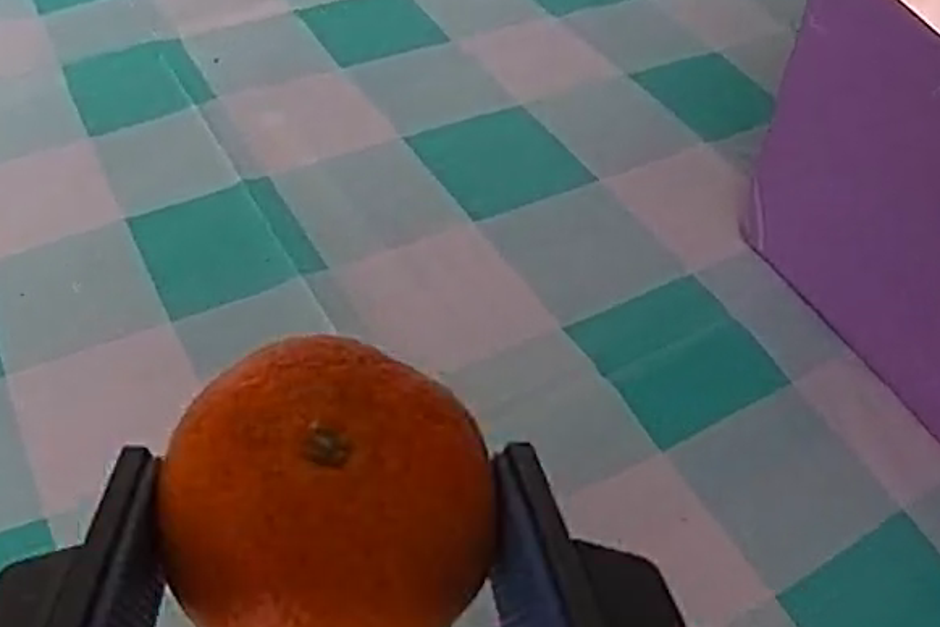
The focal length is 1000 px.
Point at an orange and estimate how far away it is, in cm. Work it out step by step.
Location: (322, 483)
Edge pixels: (157, 509), (493, 509)
Size in pixels = 493 - 157 = 336 px
True size: about 3.7 cm
Distance = focal length * true size / size in pixels = 1000 * 3.7 / 336 = 11.0 cm
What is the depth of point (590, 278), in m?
0.335
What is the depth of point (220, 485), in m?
0.103
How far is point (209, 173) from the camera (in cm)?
38.0
